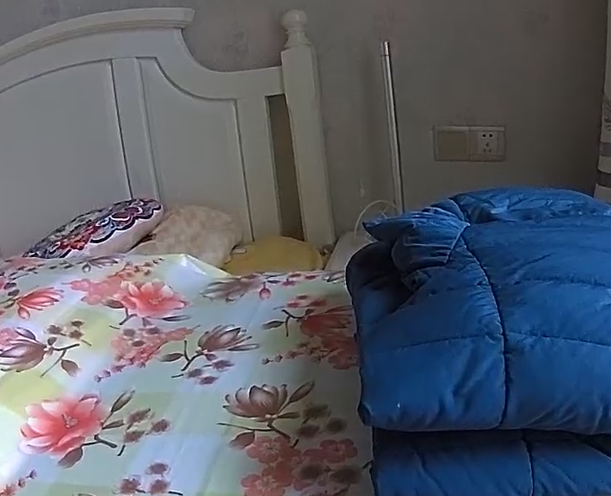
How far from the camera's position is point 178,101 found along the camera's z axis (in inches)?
50.21

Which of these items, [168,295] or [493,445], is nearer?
[493,445]

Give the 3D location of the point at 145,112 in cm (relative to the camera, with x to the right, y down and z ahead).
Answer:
(-40.8, -36.0, 129.7)

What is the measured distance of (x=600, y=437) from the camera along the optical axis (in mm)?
225

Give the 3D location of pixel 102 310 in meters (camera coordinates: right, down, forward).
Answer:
(-0.214, 0.058, 0.531)

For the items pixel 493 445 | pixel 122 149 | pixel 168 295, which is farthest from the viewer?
pixel 122 149

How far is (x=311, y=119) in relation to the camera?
1.227 metres

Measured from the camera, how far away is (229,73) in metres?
1.235

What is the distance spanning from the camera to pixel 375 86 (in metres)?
1.227

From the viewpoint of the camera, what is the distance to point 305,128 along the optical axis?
1.235 m

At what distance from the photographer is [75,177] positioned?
137.9 cm

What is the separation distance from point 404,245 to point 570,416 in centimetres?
17.4

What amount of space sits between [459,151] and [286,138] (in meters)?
0.411

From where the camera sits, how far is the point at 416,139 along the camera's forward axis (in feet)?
4.097

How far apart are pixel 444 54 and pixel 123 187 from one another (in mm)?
869

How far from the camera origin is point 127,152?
1335 mm

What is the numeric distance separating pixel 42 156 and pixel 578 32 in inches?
56.23

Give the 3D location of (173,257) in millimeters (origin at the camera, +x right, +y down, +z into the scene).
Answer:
(-168, 8, 664)

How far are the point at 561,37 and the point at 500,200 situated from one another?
93.1 centimetres

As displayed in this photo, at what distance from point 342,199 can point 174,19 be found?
0.632 metres

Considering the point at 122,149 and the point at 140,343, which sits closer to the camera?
the point at 140,343

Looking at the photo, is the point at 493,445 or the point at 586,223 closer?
the point at 493,445

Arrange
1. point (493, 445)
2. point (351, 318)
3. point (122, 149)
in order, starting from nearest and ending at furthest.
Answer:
1. point (493, 445)
2. point (351, 318)
3. point (122, 149)
